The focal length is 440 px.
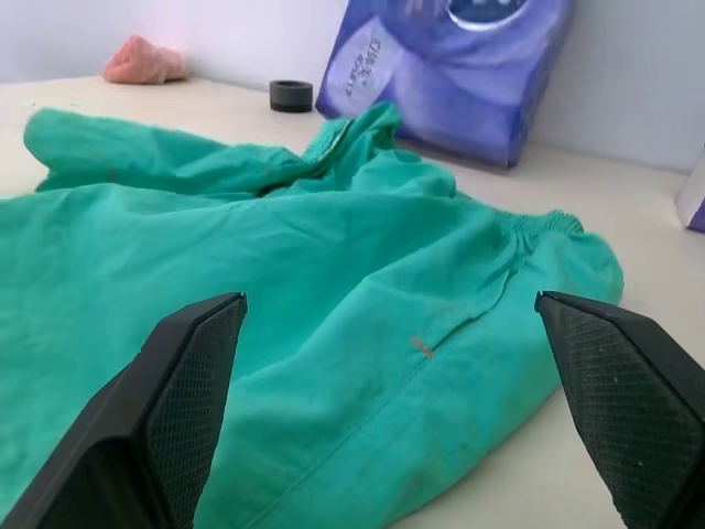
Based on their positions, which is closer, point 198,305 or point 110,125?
point 198,305

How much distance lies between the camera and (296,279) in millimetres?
209

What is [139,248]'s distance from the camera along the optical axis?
209 millimetres

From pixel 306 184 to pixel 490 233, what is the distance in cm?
14.6

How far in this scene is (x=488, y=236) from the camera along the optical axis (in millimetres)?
258

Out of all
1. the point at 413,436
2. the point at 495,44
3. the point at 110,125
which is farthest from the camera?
the point at 495,44

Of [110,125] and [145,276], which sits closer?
[145,276]

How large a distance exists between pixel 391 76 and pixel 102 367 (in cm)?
41.2

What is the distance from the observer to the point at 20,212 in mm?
232

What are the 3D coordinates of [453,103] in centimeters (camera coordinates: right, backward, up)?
(10.7, -44.1, 16.5)

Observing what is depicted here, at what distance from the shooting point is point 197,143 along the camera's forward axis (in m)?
0.32

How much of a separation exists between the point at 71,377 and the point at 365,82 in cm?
42.0

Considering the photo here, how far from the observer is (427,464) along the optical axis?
140mm

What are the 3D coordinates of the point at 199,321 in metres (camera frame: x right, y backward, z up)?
(-0.027, -0.080, -0.010)

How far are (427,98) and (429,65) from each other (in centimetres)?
3.5

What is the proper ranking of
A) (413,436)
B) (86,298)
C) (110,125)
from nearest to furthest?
(413,436)
(86,298)
(110,125)

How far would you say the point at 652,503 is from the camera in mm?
66

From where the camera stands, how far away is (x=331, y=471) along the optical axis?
0.433 ft

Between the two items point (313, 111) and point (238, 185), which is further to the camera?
point (313, 111)

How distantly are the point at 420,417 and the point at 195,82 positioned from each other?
0.74 metres

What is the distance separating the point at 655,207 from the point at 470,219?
27.3 cm

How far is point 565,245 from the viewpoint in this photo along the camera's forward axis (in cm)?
26.1

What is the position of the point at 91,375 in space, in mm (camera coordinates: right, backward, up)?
(-100, -167, -43)
